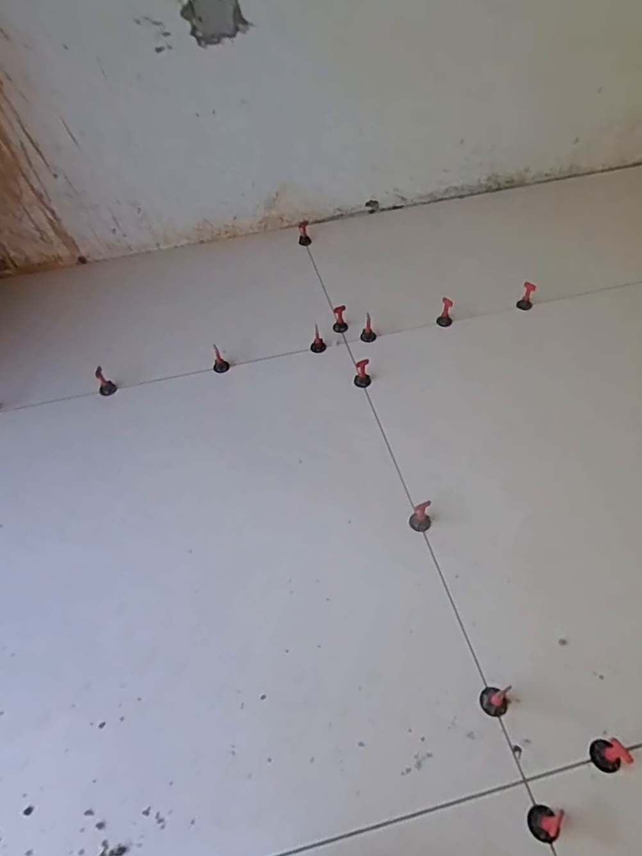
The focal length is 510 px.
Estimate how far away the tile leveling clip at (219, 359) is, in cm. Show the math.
Opposite edges: (212, 345), (229, 369)
Actual size ≈ 5.7 cm
Size in the image = √((229 - 212)² + (369 - 345)²) = 29 px
Distance from the camera = focal length × actual size / size in the image = 510 × 5.7 / 29 = 100.2 cm
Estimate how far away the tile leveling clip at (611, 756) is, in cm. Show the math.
Opposite edges: (589, 756), (632, 756)
Actual size ≈ 4.7 cm
Size in the image = 632 - 589 = 43 px
Distance from the camera = focal length × actual size / size in the image = 510 × 4.7 / 43 = 55.7 cm
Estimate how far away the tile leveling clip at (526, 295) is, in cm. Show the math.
Opposite edges: (532, 283), (522, 310)
Actual size ≈ 6.1 cm
Size in the image = √((532 - 522)² + (310 - 283)²) = 29 px
Distance from the camera = focal length × actual size / size in the image = 510 × 6.1 / 29 = 107.3 cm
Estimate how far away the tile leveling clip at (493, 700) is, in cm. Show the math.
Opposite edges: (478, 700), (509, 700)
Actual size ≈ 3.6 cm
Size in the image = 509 - 478 = 31 px
Distance from the camera = focal length × actual size / size in the image = 510 × 3.6 / 31 = 59.2 cm
